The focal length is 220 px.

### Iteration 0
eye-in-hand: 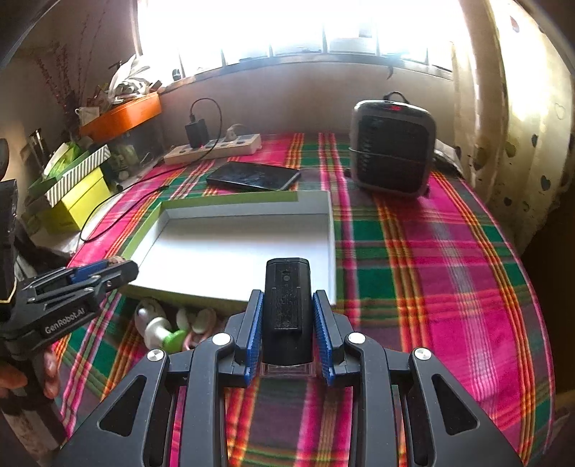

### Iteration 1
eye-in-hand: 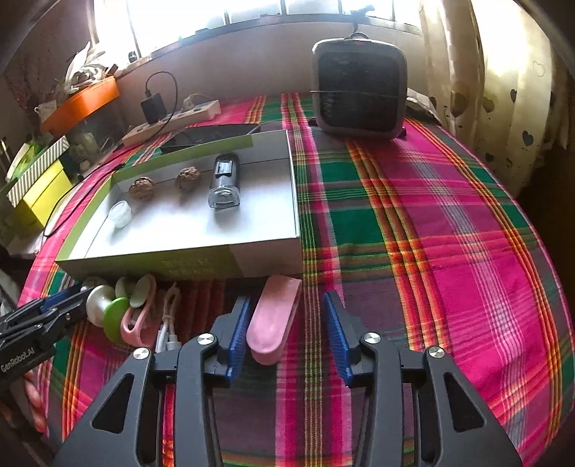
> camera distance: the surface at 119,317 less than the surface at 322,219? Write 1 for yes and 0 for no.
1
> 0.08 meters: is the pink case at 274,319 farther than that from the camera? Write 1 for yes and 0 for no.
1
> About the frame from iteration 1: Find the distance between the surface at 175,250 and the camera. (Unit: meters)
0.116
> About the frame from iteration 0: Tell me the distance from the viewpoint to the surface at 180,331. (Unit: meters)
0.153
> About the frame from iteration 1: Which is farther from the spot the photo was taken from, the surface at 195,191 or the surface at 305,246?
surface at 195,191
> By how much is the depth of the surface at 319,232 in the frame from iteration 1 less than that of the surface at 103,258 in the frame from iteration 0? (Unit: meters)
0.110
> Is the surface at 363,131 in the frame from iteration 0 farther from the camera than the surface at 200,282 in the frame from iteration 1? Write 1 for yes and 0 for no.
1
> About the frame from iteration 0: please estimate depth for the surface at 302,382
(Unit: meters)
0.143
